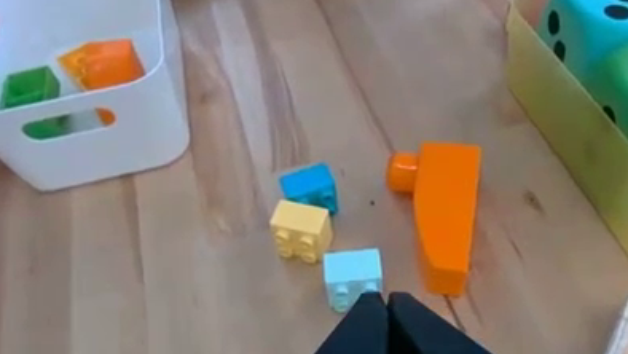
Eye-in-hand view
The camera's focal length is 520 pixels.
Input: Measured horizontally, which is nearer the left border of the photo: the yellow block near x=300, y=220 or the orange block near x=434, y=173?
A) the orange block B) the yellow block
Output: B
Input: In a left-to-right mirrored copy of this picture, which half holds the orange block near x=434, y=173: right or left?
A) right B) left
Output: B
